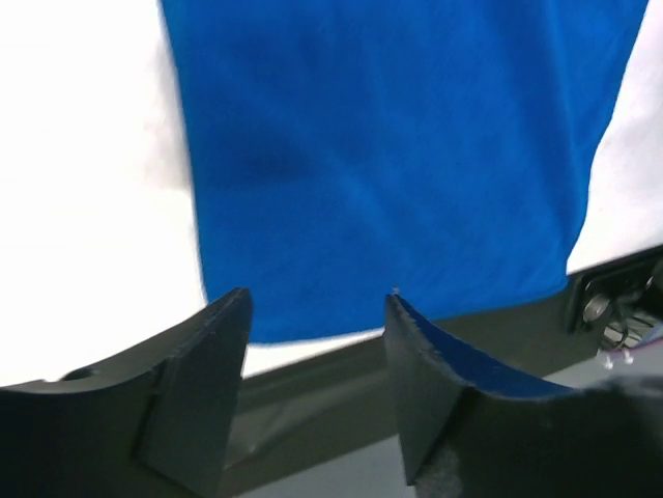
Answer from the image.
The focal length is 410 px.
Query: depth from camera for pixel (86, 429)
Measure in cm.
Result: I'd say 5.1 centimetres.
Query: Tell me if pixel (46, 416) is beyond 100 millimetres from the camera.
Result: no
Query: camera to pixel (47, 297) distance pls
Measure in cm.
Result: Roughly 22.2 centimetres from the viewpoint.
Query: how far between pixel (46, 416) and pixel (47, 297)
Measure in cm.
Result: 21.4 centimetres
